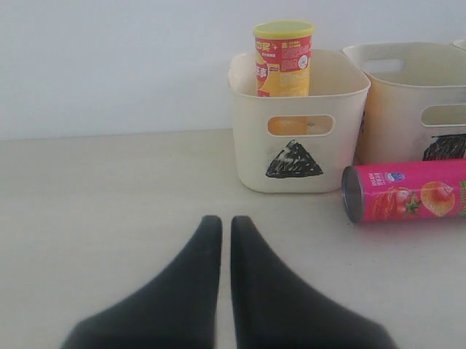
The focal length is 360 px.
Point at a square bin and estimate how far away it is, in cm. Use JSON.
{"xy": [306, 161], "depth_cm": 45.7}
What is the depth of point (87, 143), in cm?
66.4
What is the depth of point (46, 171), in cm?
57.6
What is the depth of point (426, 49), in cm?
61.2
